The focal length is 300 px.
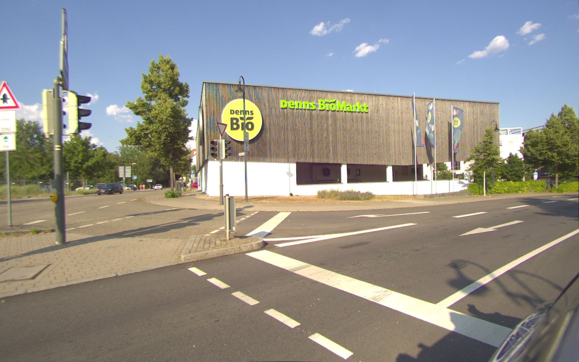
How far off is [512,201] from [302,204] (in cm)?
1398

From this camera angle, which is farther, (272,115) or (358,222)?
(272,115)

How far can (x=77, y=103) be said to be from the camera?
22.0ft

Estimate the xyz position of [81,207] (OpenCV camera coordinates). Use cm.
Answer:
(-1053, 147, 1544)

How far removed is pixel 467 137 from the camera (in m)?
29.0

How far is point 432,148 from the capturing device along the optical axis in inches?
1092

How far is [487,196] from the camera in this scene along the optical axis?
22567mm

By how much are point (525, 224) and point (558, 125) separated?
1188 inches

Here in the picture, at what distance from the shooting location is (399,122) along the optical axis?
26638 mm

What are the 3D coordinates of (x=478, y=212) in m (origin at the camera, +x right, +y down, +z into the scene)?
(8.44, 1.46, 13.10)

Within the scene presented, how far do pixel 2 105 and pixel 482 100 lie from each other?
35080mm

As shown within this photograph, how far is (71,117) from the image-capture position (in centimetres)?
669

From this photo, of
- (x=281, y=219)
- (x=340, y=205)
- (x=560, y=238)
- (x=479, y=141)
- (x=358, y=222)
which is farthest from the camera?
(x=479, y=141)

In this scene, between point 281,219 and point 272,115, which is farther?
point 272,115

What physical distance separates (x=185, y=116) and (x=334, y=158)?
1215 cm

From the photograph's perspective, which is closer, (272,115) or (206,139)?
(206,139)

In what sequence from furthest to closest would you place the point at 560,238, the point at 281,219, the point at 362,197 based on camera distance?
1. the point at 362,197
2. the point at 281,219
3. the point at 560,238

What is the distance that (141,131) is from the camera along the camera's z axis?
65.8 ft

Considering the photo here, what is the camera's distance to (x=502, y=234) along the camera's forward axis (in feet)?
26.0

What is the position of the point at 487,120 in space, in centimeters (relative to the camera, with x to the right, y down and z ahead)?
(2009, -547, 2983)

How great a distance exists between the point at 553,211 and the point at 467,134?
1746 cm

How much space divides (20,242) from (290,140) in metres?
18.4

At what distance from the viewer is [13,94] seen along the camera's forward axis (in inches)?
320
